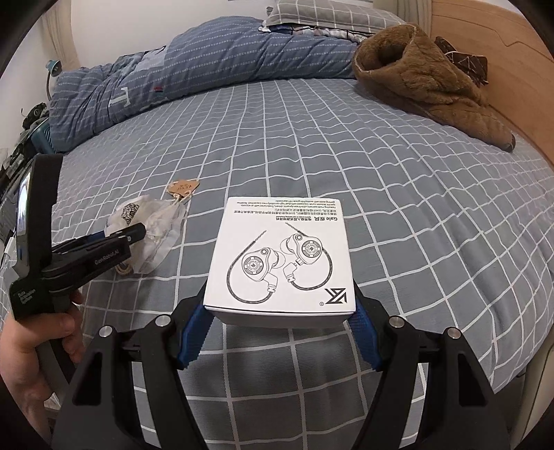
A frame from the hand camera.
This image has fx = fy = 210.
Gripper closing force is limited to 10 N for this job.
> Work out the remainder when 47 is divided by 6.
5
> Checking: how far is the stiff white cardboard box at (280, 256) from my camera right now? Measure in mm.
I'd say 102 mm.
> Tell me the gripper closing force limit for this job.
The gripper closing force is limited to 10 N.
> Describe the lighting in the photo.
Bright and fairly even
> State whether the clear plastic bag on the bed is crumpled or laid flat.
Crumpled
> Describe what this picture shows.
A white box with a picture of wired earphones on it sits between black gripper jaws above a bed with a grey checked sheet, with a crumpled clear plastic bag and bunched bedding nearby.
